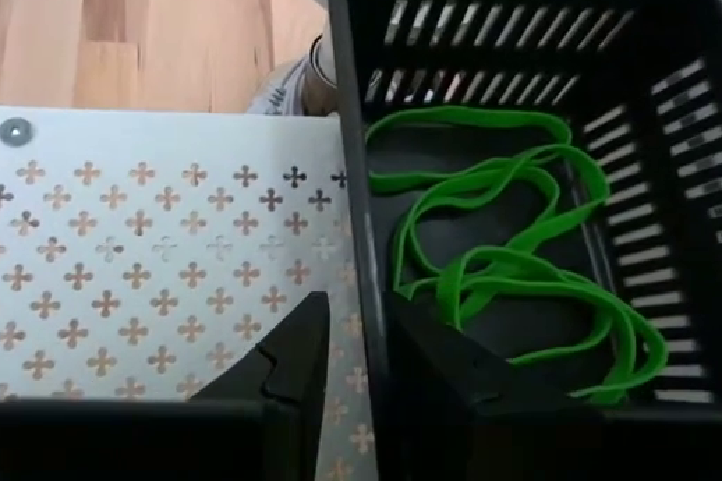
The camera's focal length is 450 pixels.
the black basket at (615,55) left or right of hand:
Right.
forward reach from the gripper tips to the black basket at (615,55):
6.5 centimetres.
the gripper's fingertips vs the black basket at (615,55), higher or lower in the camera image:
Lower.
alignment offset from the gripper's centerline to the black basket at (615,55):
9.1 centimetres to the right and 5.9 centimetres up.
